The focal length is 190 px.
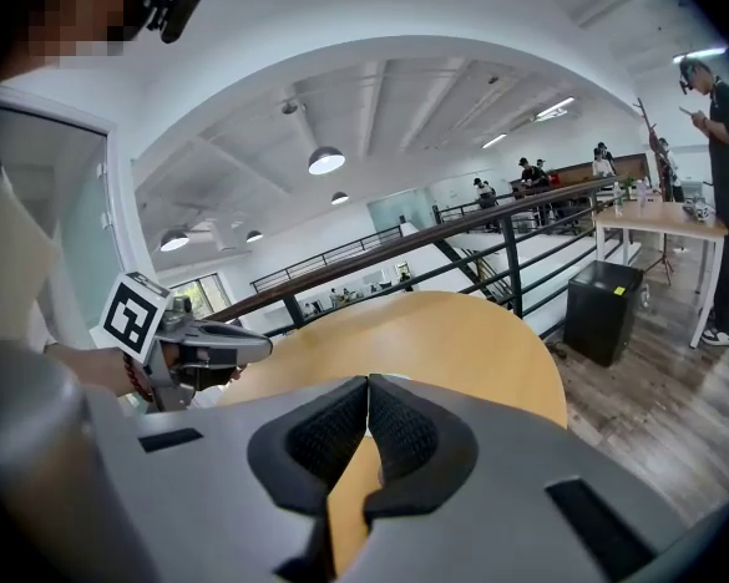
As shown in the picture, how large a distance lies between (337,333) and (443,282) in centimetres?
327.6

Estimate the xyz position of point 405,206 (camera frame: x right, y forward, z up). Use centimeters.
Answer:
(142.5, 608.2, 297.7)

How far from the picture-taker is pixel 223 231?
11.369 feet

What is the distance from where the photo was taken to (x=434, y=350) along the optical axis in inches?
18.07

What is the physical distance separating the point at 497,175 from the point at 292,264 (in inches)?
337.92

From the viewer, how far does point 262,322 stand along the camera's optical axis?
623.2cm

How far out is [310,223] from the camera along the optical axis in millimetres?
5937

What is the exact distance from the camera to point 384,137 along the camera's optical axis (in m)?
4.521

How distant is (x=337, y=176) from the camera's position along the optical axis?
550.4 cm

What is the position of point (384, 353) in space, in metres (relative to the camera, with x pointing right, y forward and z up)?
(0.057, 0.530, -0.179)

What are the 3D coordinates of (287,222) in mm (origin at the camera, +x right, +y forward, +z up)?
(-2597, 5818, 2287)

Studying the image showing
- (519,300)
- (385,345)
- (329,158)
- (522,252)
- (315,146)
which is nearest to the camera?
(385,345)

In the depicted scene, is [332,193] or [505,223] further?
[332,193]

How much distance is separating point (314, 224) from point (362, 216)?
1614 millimetres

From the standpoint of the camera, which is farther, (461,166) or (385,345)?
(461,166)

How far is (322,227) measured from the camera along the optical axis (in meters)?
6.008

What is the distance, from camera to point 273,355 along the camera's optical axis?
2.458 feet

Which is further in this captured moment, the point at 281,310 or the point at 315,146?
the point at 281,310

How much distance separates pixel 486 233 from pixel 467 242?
0.852 meters

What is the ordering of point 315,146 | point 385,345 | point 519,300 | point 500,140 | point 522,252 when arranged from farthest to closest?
point 500,140 > point 315,146 > point 522,252 > point 519,300 > point 385,345

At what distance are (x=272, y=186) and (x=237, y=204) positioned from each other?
1204mm

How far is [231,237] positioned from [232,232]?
154 mm

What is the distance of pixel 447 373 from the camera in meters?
0.375
